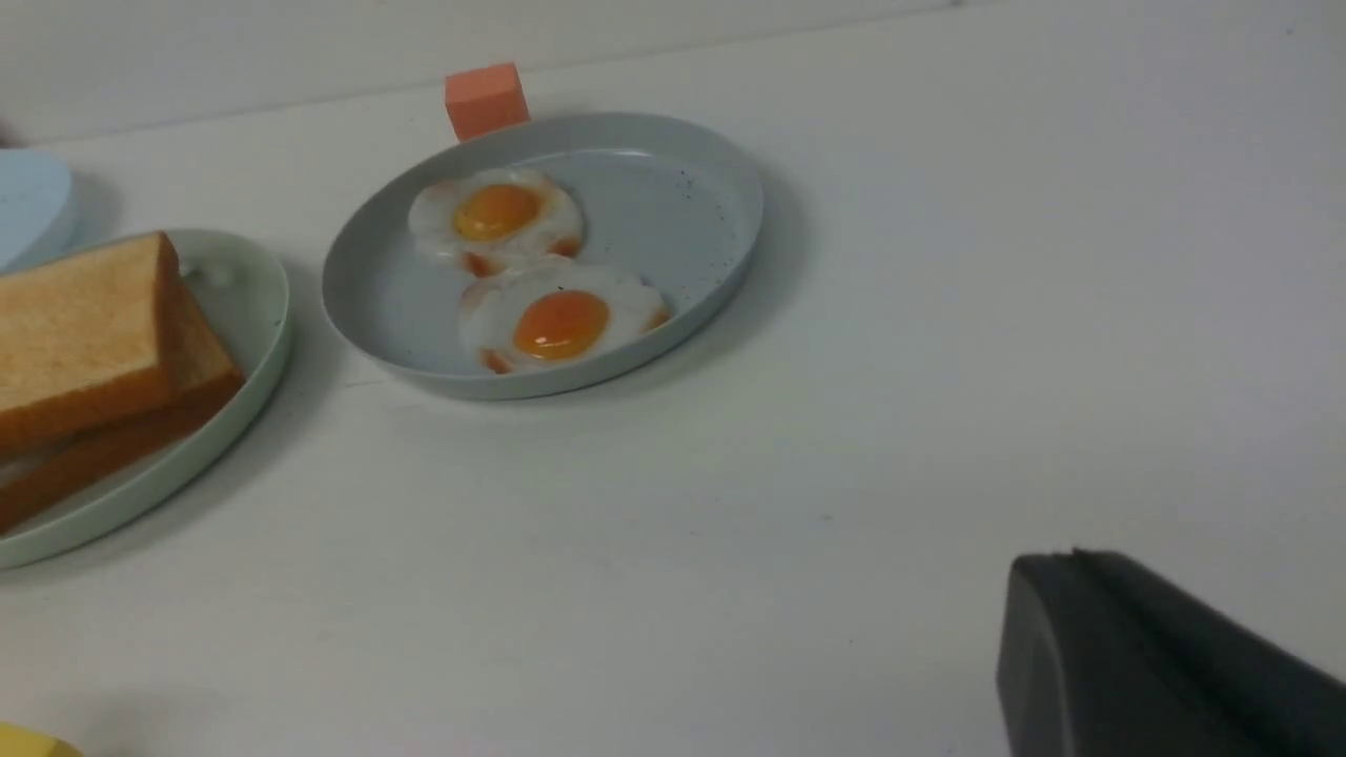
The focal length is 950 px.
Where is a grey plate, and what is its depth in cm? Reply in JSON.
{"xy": [656, 175], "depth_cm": 44.1}
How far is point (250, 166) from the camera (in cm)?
52.4
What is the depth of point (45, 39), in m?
0.555
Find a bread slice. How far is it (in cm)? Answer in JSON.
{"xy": [86, 374], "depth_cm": 32.3}
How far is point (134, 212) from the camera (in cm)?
50.5
